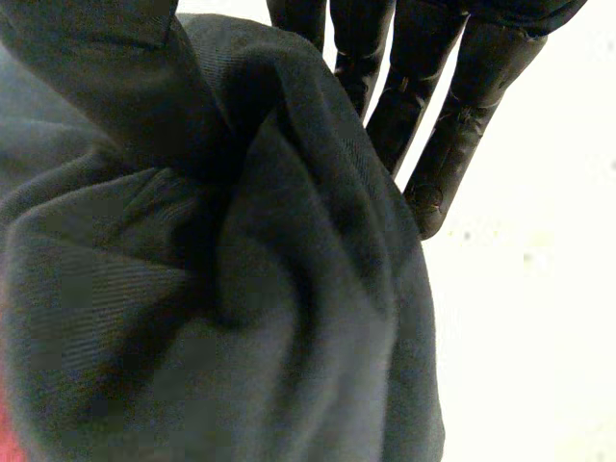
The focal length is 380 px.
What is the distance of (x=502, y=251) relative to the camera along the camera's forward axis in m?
0.473

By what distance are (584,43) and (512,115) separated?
10.5 cm

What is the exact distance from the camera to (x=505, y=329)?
18.90 inches

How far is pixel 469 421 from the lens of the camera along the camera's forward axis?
0.502 m

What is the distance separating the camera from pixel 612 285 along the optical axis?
1.458 ft

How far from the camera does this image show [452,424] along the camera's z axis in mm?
508

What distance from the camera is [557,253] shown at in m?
0.457

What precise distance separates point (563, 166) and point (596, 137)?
4.6 centimetres

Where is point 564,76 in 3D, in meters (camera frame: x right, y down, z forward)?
(0.303, -0.177, 0.438)

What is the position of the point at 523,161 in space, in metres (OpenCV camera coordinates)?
(0.266, -0.081, 0.458)

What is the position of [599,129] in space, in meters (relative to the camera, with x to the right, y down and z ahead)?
(0.340, -0.114, 0.434)

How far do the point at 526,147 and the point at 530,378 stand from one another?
29.0 cm

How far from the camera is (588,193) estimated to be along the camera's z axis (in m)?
0.442

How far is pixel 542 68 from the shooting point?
0.443m

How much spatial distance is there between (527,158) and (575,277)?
0.155 m

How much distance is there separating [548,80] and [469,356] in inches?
13.95

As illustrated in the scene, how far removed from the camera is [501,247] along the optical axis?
473 millimetres

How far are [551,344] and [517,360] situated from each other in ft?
0.150
